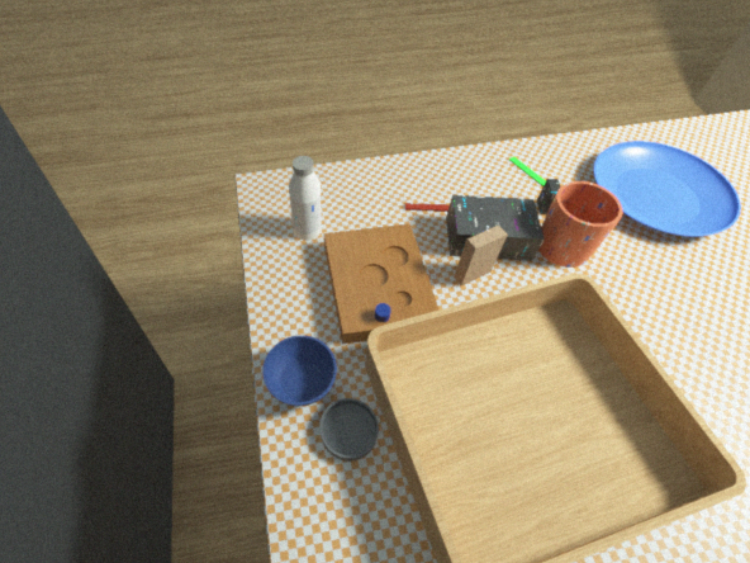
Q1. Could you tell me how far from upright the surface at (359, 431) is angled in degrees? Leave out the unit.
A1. 90

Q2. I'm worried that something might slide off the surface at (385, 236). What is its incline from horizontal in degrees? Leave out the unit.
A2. 0

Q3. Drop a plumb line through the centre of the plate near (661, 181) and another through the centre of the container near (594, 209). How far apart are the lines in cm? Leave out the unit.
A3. 23.0

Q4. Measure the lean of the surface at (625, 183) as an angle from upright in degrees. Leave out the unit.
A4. 90

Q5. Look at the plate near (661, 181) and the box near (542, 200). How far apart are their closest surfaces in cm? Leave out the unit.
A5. 8.2

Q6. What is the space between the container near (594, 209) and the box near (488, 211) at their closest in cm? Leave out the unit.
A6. 1.0

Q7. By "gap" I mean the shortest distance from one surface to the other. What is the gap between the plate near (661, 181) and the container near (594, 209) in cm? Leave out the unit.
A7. 7.2

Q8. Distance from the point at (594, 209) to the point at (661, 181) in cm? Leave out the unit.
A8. 23.4

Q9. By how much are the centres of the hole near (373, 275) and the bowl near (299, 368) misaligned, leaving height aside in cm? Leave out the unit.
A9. 17.7

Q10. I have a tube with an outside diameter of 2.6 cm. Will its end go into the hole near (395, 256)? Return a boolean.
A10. True

